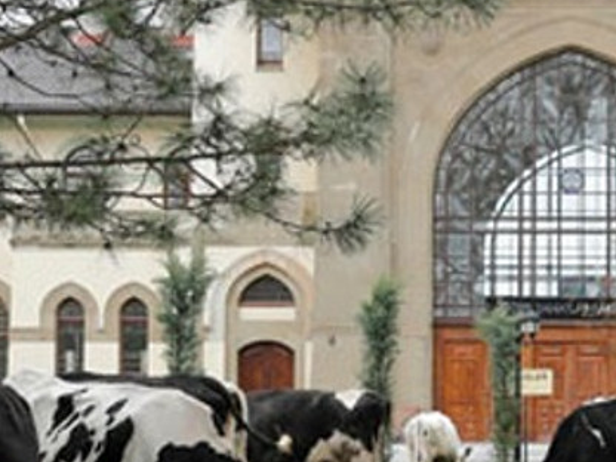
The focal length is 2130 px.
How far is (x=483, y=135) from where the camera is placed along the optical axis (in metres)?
50.7

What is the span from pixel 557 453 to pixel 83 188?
11.4 metres

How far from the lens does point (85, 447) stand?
15.7m

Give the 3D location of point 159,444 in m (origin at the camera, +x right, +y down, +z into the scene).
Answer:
(-1.05, 1.52, 15.34)

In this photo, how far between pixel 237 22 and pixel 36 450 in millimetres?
3219

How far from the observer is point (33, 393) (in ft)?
54.7

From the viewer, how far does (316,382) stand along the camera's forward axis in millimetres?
50358

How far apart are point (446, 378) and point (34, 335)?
11.0 metres

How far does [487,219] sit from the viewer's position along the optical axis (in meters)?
51.1

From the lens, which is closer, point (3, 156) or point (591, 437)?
point (3, 156)

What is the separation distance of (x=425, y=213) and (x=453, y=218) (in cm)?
94

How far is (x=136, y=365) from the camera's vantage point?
54.9 meters

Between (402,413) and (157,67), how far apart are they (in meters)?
37.6

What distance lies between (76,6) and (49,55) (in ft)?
2.59

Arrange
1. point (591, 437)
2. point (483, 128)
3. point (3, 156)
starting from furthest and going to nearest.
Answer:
point (483, 128), point (591, 437), point (3, 156)

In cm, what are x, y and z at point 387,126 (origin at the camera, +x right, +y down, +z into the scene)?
(48, -63, 1298)

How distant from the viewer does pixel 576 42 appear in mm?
49699

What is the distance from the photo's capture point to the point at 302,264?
52.2 meters

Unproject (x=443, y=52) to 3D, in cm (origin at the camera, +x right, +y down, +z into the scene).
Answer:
(317, -420, 5015)

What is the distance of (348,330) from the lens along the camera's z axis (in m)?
49.9

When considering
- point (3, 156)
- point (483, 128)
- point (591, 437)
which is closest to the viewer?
point (3, 156)

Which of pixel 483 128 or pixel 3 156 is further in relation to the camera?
pixel 483 128

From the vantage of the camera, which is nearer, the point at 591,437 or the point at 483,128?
the point at 591,437
